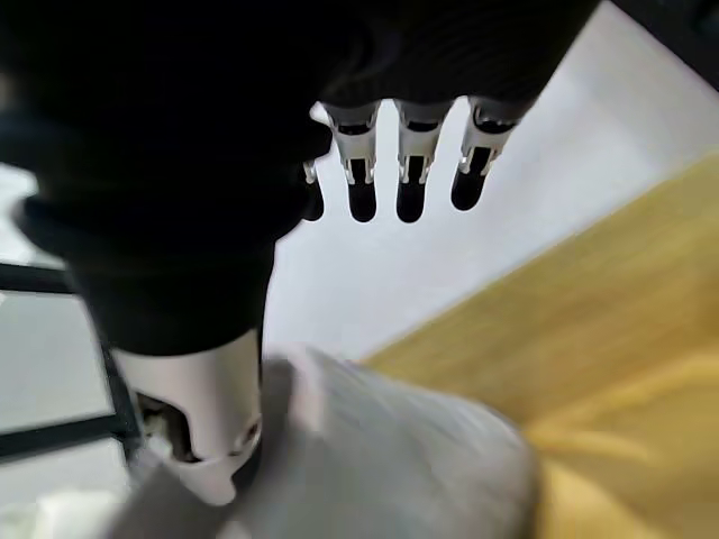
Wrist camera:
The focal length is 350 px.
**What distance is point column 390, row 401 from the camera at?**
Roughly 0.101 meters.

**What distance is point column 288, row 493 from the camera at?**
Roughly 0.081 meters.

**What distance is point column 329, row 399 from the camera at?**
Roughly 0.094 meters.

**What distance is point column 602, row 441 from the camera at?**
Roughly 0.140 meters.

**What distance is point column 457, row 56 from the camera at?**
Roughly 0.061 meters.

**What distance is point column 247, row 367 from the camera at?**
Roughly 0.069 meters.

